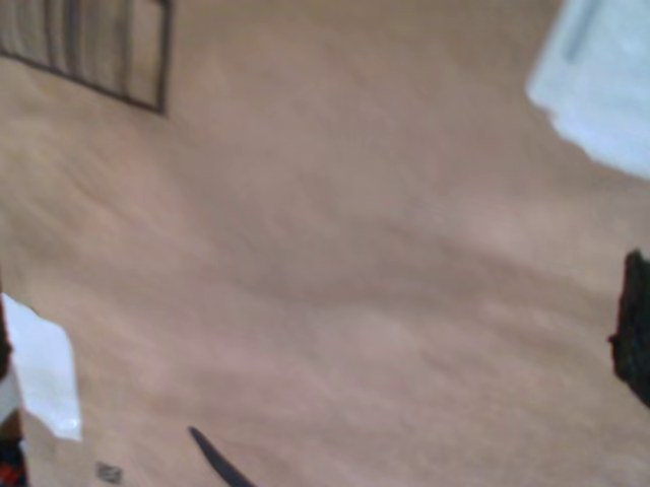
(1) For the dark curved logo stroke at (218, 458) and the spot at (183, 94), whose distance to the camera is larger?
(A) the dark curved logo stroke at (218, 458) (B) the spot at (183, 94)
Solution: (A)
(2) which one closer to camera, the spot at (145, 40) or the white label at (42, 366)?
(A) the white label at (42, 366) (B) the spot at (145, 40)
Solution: (B)
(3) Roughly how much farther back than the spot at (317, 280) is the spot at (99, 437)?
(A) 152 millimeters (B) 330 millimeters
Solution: (A)
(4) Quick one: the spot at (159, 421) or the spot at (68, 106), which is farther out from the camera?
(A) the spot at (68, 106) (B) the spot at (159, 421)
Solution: (B)
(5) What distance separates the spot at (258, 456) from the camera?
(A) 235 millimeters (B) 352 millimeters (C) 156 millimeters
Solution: (B)
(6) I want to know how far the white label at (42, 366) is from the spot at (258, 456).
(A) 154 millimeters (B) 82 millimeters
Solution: (A)
